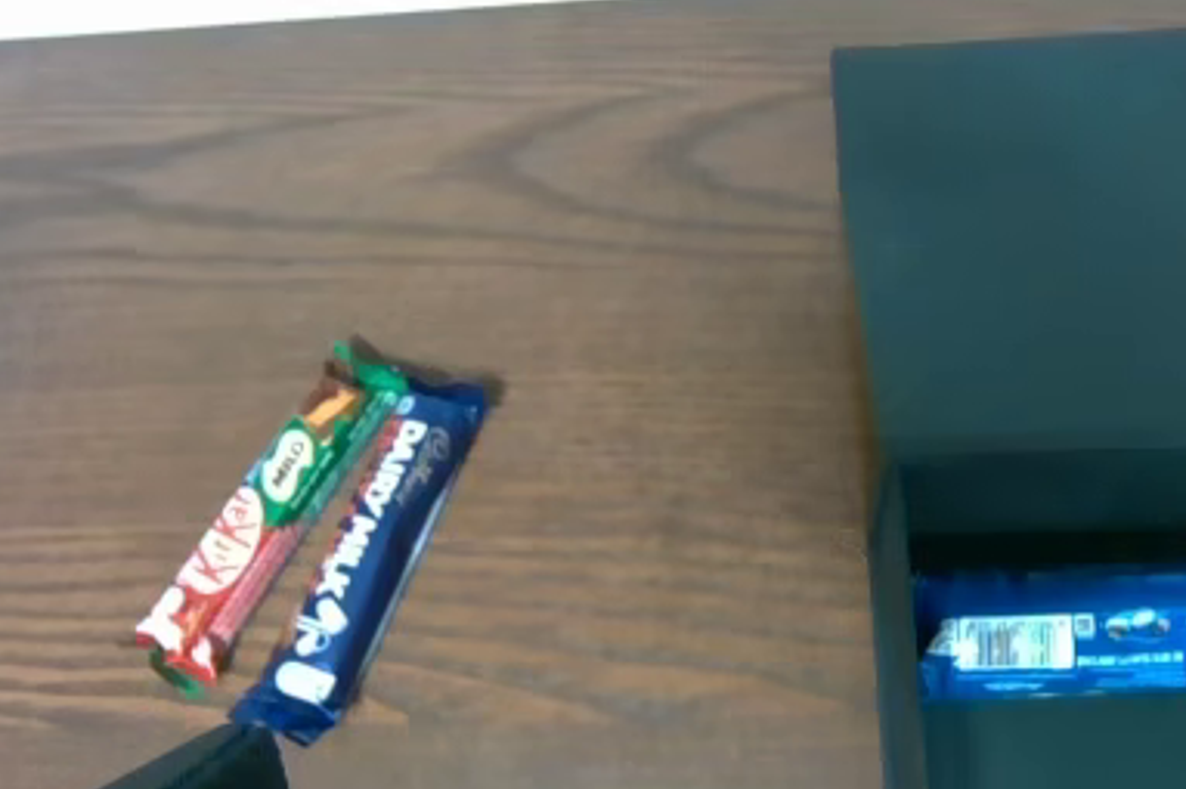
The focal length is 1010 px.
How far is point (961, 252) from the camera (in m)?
0.39
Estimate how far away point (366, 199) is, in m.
0.46
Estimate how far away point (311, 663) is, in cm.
35.4
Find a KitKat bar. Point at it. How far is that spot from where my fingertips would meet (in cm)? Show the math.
Where the fingertips would meet: pixel (728, 783), depth ≈ 9.5 cm
KitKat bar: pixel (196, 617), depth ≈ 36.7 cm
Forward = object depth - fingertip depth = 36.7 - 9.5 = 27.2 cm
Right of the fingertips ≈ -19.8 cm
Down from the fingertips ≈ 3.6 cm
Straight-line distance = √(forward² + right² + down²) = √(27.2² + (-19.8)² + 3.6²) = 33.8 cm
